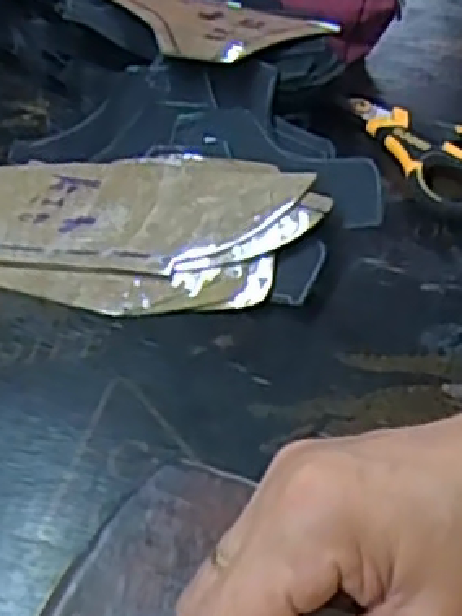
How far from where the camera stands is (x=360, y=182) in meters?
0.45

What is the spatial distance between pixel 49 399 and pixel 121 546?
0.287ft

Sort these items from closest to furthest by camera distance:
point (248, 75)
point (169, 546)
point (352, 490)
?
point (352, 490)
point (169, 546)
point (248, 75)

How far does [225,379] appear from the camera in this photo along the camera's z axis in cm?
39.6

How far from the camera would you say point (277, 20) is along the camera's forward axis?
516mm

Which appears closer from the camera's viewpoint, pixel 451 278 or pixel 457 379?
pixel 457 379

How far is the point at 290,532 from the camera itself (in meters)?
0.24

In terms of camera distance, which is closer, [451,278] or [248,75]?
[451,278]

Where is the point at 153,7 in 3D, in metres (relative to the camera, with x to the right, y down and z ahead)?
(-0.043, -0.168, 0.516)

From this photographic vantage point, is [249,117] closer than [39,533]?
No

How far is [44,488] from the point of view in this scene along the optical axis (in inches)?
13.86

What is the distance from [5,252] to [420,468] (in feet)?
0.84

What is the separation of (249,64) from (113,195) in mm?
111

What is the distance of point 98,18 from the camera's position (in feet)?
1.65

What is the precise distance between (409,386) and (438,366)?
0.02 metres

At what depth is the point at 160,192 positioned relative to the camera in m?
0.45

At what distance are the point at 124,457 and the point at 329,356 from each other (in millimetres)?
100

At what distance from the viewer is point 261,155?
467 mm

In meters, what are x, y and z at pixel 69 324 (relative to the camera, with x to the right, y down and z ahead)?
(-0.070, 0.007, 0.412)

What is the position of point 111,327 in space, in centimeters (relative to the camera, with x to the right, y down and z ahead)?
(-5.2, 0.8, 41.2)

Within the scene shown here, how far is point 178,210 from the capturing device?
44.5 cm

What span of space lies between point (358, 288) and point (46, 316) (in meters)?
0.14

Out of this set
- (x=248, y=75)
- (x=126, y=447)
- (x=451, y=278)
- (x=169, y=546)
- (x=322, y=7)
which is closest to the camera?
(x=169, y=546)
